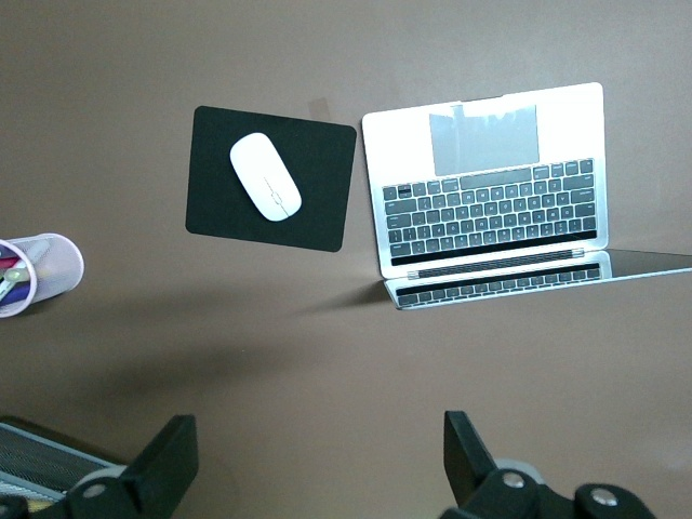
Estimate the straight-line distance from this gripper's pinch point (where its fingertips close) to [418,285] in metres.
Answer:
0.390

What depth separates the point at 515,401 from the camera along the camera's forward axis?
0.587 meters

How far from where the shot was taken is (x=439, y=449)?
0.597 metres

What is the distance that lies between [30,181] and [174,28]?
26.9 centimetres

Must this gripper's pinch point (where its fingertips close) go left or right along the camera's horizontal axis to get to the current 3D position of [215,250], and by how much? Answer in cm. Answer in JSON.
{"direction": "left", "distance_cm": 16.5}

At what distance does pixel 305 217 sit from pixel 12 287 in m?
0.346

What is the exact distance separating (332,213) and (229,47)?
0.786 feet

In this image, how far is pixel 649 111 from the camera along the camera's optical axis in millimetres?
526

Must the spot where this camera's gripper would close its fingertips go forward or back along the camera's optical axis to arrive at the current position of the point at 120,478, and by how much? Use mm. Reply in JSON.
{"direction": "back", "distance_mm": 53}

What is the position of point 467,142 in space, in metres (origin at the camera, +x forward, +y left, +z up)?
(0.525, -0.149, 0.153)

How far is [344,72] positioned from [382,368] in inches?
15.30

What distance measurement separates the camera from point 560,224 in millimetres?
543

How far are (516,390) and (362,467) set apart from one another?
0.244 metres

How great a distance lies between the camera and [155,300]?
1.839 ft

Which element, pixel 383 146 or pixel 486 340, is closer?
pixel 383 146

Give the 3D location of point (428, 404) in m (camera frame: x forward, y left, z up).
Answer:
(0.587, -0.111, -0.197)

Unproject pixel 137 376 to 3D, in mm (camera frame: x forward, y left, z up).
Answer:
(577, 293, -156)

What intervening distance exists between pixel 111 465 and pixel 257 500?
0.208 m

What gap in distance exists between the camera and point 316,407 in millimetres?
586

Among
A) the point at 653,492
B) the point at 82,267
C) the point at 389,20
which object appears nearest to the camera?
the point at 389,20

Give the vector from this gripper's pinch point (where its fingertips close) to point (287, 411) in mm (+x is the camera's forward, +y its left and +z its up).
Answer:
(422, 77, -144)

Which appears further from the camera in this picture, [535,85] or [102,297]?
[102,297]

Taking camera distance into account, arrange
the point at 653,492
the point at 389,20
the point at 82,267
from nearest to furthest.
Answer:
the point at 389,20, the point at 82,267, the point at 653,492

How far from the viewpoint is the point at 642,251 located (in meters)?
0.556

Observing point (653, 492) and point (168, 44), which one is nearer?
point (168, 44)

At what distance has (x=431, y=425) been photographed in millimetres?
591

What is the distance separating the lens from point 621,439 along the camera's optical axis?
59.7 cm
